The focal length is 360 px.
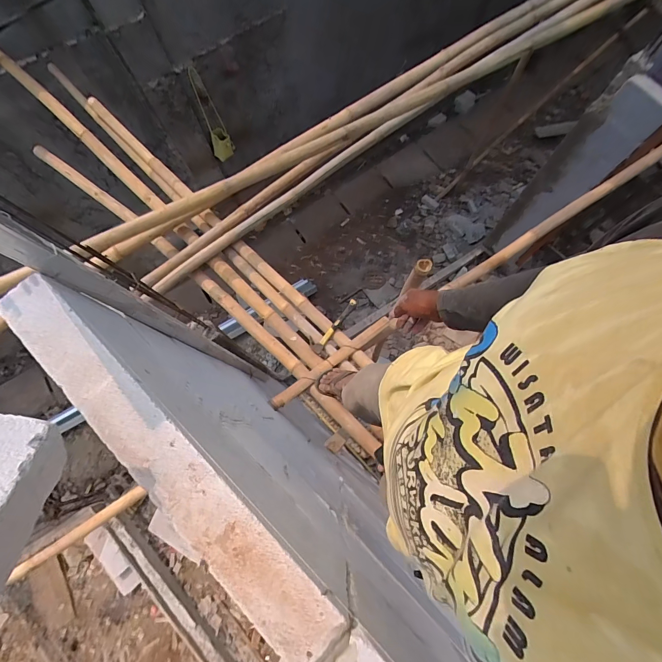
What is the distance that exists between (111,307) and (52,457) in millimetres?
399

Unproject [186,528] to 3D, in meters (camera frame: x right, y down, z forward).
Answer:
(-0.165, 0.226, 0.410)

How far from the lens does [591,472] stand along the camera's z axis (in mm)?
166

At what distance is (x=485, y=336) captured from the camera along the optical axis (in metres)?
0.272

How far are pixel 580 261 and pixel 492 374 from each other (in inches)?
3.87

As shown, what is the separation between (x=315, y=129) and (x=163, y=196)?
86.4 cm

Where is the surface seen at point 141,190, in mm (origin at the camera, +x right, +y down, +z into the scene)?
(-891, -661, 1689)

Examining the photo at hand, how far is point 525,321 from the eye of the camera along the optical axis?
23.8cm

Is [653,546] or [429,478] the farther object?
[429,478]

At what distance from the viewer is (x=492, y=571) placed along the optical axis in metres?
0.199

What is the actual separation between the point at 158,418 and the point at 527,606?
0.408 meters

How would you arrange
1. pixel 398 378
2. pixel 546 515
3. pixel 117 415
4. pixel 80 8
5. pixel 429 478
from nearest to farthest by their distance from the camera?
pixel 546 515, pixel 429 478, pixel 117 415, pixel 398 378, pixel 80 8

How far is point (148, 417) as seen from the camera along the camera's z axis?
0.443 meters

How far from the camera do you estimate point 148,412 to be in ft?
1.455

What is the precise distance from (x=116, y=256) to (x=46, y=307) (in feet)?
3.697

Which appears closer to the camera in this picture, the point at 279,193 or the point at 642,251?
the point at 642,251

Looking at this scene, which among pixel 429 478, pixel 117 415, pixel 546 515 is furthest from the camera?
pixel 117 415

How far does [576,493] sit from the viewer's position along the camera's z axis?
16.9 centimetres

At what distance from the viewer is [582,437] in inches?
6.91

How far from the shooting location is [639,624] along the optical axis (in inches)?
5.29

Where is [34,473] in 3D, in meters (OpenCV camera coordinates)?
(-0.256, 0.123, 0.310)

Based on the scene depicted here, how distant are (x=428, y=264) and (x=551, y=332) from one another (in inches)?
38.09

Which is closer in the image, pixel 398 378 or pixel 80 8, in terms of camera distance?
pixel 398 378
